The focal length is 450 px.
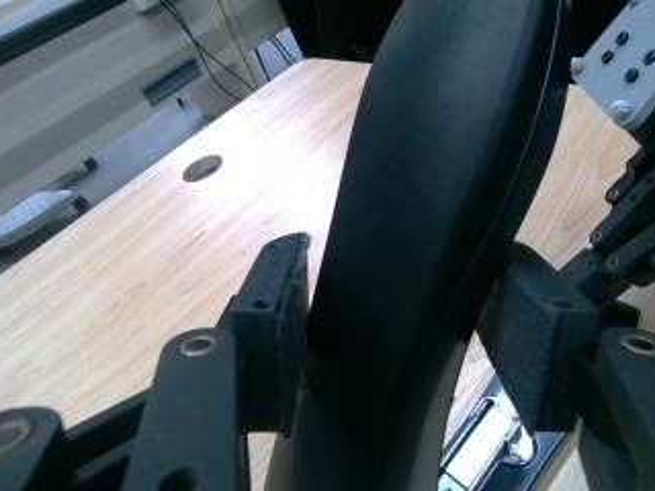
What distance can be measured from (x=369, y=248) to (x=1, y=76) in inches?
57.80

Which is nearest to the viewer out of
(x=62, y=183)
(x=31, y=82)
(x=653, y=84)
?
(x=653, y=84)

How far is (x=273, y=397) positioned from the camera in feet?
0.255

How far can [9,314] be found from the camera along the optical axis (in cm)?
43.6

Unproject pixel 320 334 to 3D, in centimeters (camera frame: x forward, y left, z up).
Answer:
(9.2, 0.1, -1.8)

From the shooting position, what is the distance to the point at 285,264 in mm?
92

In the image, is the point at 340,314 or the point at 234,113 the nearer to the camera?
the point at 340,314

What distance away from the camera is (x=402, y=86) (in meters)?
0.082

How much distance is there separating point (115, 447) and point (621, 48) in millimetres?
191

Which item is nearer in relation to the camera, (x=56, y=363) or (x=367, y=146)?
(x=367, y=146)

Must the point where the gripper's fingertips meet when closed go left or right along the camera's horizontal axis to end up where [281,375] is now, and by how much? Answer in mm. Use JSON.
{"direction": "left", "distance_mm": 23}

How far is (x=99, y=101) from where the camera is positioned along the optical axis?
138.0 cm

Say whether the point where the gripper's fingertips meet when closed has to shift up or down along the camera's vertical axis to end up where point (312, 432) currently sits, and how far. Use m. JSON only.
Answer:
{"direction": "down", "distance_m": 0.032}

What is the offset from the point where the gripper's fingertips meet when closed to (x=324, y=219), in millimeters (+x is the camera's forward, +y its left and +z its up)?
(272, 17, 30)

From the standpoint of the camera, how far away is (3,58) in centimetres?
92.6

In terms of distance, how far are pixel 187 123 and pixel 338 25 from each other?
1.046 meters

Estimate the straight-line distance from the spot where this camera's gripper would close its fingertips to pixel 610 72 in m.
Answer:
0.120

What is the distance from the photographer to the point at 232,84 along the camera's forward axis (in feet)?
5.364

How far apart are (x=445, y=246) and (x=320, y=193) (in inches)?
13.48

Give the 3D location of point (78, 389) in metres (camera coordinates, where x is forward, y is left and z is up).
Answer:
(0.338, 0.184, -0.107)

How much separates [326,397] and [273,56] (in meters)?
1.834

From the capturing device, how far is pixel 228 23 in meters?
1.536

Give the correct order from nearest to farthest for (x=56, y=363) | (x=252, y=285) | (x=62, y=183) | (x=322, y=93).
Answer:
(x=252, y=285), (x=56, y=363), (x=322, y=93), (x=62, y=183)

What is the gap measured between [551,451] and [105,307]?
35.8 centimetres

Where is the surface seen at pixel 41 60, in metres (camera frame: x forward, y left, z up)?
(1.243, 0.777, 0.506)

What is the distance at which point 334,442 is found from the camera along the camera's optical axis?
90 mm

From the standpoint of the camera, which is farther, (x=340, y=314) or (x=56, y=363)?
(x=56, y=363)
